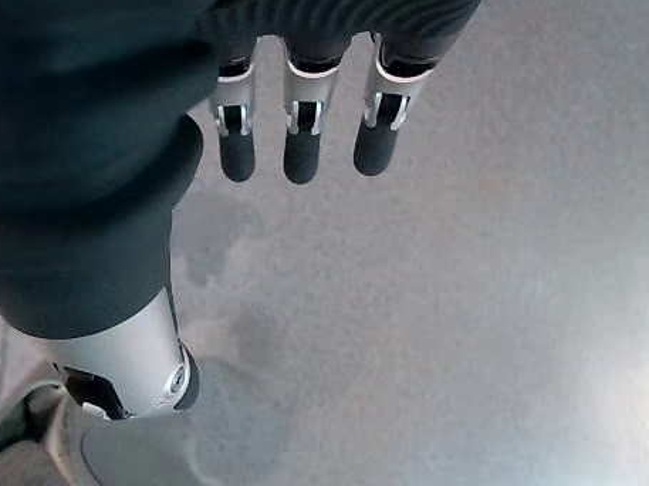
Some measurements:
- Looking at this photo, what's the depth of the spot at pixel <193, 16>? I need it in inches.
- 2.5 in
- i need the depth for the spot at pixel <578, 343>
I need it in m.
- 0.602 m
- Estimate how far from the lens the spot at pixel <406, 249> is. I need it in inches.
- 21.6 in
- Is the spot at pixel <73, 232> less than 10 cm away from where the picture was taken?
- yes
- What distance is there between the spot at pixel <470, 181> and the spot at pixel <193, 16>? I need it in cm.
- 54.5 cm
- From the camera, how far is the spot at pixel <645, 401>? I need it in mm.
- 622 mm
